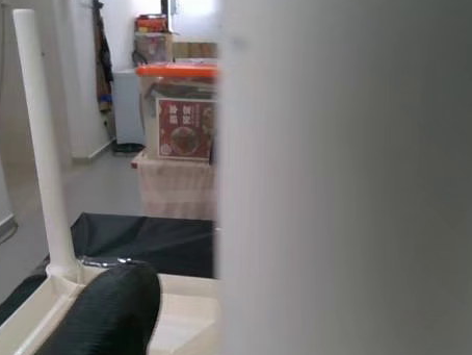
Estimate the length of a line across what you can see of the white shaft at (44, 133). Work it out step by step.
Actual span ≈ 34.2 cm
Edge pixels: (28, 9), (64, 277)
Span in the image = √((64 - 28)² + (277 - 9)²) = 270 px
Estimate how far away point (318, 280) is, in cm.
5.7
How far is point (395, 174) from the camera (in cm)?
5.1
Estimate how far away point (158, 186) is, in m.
1.32
